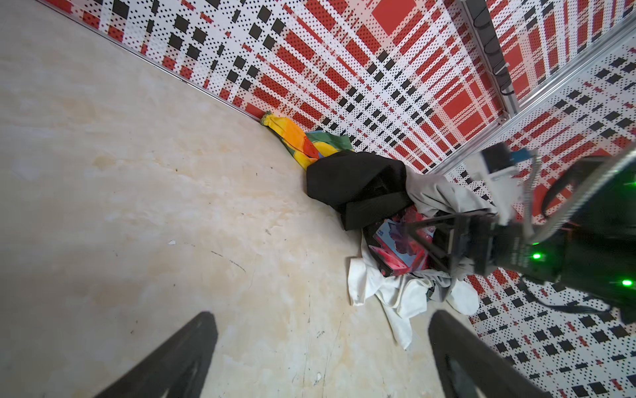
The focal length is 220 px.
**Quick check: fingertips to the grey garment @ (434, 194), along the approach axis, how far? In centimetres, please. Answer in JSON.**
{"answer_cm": 32}

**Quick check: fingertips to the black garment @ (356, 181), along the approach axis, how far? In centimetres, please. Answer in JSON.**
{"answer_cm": 36}

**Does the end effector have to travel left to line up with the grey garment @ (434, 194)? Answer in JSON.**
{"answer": false}

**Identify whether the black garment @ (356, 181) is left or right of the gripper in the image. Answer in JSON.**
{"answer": "right"}

